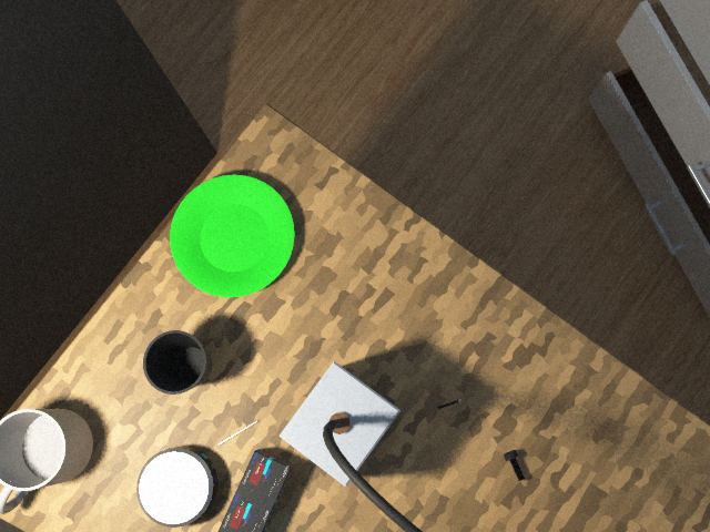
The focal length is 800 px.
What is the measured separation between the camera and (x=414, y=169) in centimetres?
175.7

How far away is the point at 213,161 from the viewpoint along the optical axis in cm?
177.7

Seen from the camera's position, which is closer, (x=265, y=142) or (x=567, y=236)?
(x=265, y=142)

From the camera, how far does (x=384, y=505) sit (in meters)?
0.658

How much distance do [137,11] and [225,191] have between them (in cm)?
107.5

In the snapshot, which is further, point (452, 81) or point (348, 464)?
point (452, 81)

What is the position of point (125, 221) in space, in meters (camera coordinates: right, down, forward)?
(-0.457, -0.090, 1.597)

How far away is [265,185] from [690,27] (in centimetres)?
73.9

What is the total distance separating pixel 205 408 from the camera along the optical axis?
36.47 inches

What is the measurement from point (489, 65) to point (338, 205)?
0.965m

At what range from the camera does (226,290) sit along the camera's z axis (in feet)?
3.058

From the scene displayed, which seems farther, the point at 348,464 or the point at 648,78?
the point at 648,78

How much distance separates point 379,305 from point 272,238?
15.0 cm

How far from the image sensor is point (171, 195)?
171.1 cm

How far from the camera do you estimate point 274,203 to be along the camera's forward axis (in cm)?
95.0

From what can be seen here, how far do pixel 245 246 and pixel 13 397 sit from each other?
38.64 inches

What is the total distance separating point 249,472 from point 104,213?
0.785 m

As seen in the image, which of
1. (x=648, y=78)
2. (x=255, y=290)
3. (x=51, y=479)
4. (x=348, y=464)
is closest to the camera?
(x=348, y=464)

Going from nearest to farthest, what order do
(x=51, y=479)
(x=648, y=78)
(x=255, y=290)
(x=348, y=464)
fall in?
(x=348, y=464) < (x=51, y=479) < (x=255, y=290) < (x=648, y=78)

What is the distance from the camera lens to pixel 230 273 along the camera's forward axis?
3.108ft

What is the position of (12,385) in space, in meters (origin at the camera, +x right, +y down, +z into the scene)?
(-0.699, 0.244, 1.637)

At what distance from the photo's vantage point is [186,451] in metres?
0.886

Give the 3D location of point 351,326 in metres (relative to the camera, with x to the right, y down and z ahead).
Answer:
(-0.005, 0.071, 0.936)
